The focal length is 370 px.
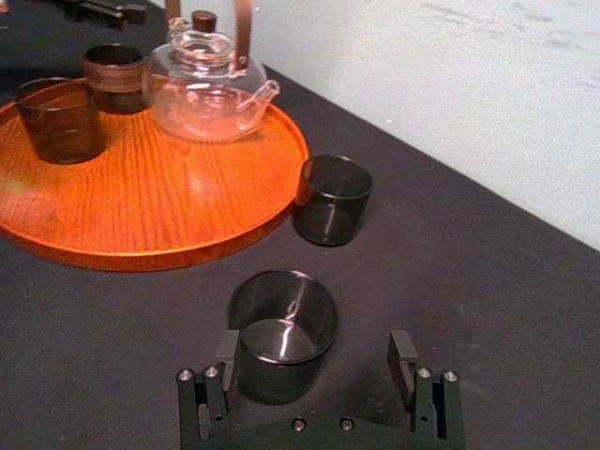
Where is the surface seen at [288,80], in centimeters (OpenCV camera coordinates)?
(-2.3, -24.5, 59.9)

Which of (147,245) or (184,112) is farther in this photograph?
(184,112)

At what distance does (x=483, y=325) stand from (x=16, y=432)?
322 mm

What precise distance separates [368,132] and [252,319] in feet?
1.108

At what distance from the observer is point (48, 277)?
272 mm

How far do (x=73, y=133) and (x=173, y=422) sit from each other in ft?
0.913

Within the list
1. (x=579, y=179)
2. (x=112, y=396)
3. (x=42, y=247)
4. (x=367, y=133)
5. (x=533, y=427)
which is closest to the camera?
(x=112, y=396)

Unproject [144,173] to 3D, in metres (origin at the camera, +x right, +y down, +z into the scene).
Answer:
(-0.158, -0.057, 0.370)

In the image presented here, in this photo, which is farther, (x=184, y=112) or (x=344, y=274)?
(x=184, y=112)

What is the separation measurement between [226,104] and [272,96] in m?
0.053

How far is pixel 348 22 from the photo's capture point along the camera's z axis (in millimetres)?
498

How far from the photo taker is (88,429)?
20.6 centimetres

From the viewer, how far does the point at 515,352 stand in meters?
0.286

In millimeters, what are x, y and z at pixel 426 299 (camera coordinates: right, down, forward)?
(105, 58, 312)

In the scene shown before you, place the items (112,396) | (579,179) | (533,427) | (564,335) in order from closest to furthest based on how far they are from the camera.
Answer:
1. (112,396)
2. (533,427)
3. (564,335)
4. (579,179)

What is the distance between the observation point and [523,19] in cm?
36.8

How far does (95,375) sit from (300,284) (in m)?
0.141

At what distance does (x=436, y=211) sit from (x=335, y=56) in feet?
0.935

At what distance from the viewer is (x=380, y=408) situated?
240 mm

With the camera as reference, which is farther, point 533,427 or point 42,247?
point 42,247

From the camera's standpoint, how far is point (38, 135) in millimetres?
334

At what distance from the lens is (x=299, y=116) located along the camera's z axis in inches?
20.16

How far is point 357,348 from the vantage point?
0.883 feet
